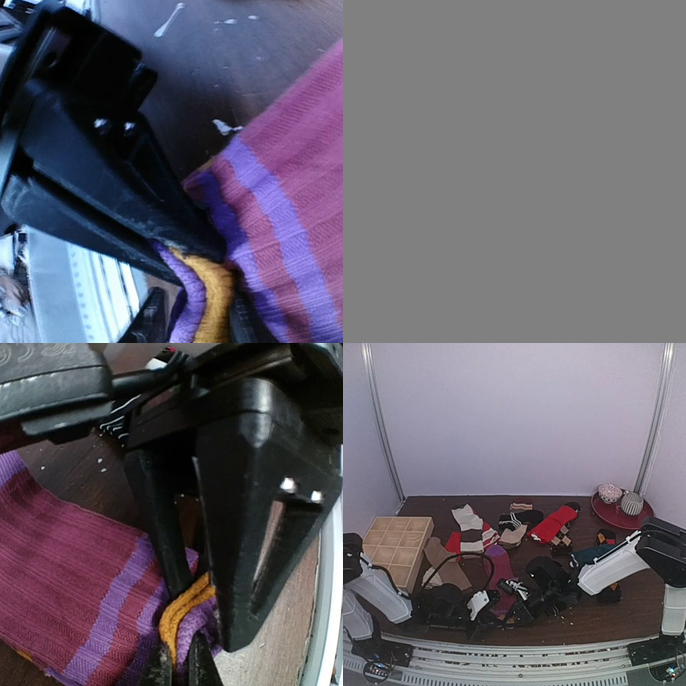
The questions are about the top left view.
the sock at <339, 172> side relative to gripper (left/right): right
